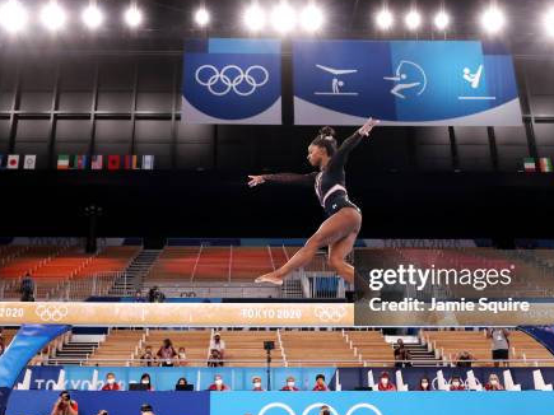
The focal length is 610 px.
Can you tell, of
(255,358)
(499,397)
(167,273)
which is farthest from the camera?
(167,273)

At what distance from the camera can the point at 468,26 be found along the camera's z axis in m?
18.6

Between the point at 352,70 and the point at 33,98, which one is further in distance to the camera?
the point at 33,98

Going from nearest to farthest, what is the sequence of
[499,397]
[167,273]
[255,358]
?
1. [499,397]
2. [255,358]
3. [167,273]

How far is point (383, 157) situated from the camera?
2004cm

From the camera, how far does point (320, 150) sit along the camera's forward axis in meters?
7.18

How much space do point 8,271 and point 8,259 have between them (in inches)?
53.7

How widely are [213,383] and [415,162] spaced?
11.6m

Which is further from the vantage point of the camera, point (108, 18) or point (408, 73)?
point (108, 18)

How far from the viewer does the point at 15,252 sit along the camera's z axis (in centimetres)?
1993

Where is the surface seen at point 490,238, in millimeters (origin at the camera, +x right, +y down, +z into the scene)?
(7688, 1119, 21738)

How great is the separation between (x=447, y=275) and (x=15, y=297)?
1294cm

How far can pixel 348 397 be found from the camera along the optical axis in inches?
385

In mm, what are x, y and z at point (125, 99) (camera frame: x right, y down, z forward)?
(-5107, -3630, 20492)

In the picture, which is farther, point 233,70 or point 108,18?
point 108,18

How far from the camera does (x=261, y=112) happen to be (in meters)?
13.0

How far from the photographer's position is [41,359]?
1265 centimetres

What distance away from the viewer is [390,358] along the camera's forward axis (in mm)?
13062

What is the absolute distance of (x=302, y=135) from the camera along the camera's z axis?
65.6 ft

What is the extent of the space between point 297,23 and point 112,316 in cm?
1150

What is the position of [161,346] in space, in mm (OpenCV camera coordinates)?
(-2422, 2914, 12756)

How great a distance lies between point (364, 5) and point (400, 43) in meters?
6.92

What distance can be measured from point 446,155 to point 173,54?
983cm
